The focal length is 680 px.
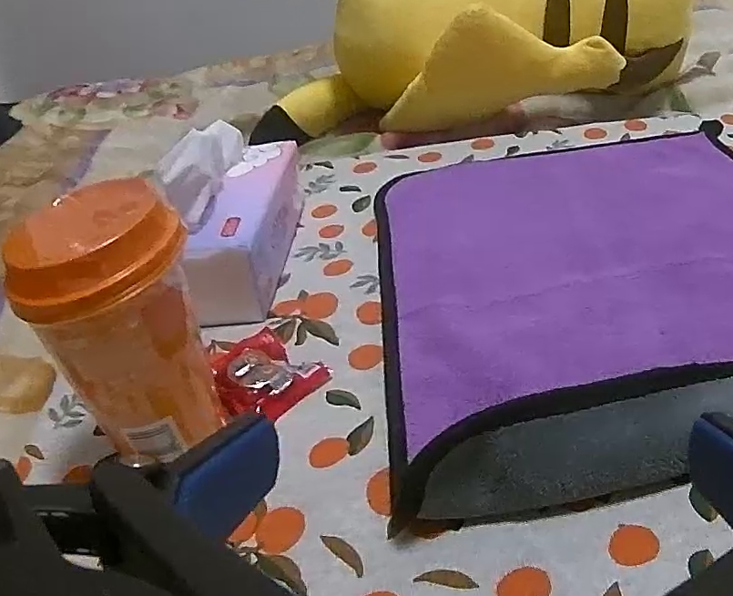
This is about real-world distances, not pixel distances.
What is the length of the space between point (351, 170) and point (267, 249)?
18.2cm

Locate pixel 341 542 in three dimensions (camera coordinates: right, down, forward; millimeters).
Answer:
(-13, 104, 278)

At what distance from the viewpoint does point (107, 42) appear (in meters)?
1.673

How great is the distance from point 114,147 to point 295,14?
1.043 m

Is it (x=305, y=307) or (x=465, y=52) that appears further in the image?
(x=465, y=52)

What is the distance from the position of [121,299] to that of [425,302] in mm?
201

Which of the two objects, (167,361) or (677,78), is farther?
(677,78)

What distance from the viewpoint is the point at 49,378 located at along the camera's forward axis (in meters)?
0.438

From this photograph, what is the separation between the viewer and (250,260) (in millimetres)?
399

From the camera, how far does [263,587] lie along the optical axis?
0.071 meters

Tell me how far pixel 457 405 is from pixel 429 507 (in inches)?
2.84

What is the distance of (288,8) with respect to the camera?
1633 mm

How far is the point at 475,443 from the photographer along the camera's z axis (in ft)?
0.841

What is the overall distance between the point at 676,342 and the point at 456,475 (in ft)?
0.507

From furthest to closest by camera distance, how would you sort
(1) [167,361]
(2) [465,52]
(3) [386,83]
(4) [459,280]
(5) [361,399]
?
(3) [386,83]
(2) [465,52]
(4) [459,280]
(5) [361,399]
(1) [167,361]

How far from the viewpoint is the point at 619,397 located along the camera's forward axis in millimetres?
271

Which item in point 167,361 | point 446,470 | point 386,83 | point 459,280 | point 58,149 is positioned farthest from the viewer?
point 58,149

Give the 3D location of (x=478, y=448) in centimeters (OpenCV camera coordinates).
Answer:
(4.2, 5.9, 25.7)

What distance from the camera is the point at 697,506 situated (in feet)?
0.831

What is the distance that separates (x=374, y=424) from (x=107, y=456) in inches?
5.85

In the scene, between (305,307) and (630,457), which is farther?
(305,307)

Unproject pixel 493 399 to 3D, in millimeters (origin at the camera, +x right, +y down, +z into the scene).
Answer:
(61, 50, 325)

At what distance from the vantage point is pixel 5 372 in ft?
1.484
